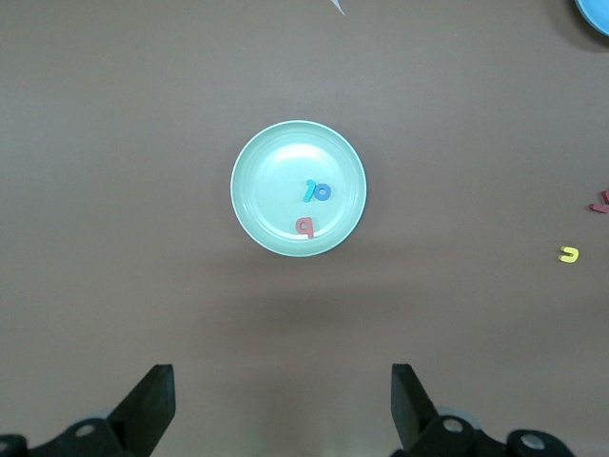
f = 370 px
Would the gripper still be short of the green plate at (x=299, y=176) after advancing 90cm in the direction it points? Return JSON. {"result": false}
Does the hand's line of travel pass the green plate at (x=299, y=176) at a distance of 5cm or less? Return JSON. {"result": false}
